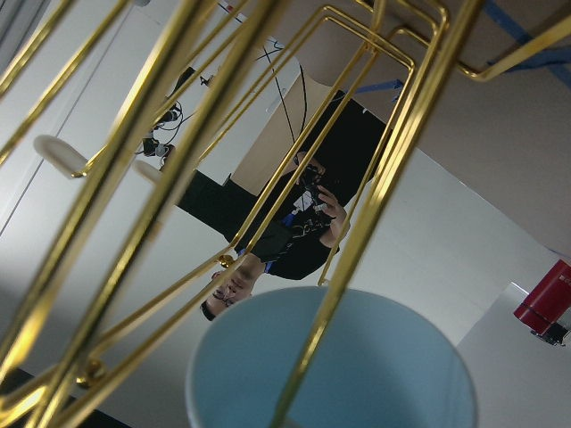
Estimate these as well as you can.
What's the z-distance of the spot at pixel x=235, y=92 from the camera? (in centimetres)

roughly 10.3 cm

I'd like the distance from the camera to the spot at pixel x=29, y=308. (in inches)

roughly 3.8 in

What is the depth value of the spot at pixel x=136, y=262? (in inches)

roughly 4.1 in

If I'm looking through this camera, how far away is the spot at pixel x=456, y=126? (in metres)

roughly 0.369 m

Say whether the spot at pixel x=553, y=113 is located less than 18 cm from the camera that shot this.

nope

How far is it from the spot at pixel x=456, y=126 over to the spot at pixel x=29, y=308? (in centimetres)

roughly 36.0 cm

